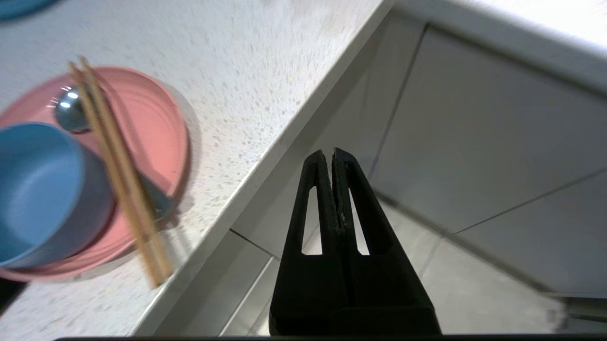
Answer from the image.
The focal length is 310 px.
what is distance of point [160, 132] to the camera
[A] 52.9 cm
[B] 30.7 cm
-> B
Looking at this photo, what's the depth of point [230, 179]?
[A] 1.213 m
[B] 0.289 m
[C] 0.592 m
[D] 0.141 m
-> B
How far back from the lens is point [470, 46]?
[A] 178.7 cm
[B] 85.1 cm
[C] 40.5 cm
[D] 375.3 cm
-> C
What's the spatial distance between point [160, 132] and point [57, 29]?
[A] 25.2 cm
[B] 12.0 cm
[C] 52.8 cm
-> A
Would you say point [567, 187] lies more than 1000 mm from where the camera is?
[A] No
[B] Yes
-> A
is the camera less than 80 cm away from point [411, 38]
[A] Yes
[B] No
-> A
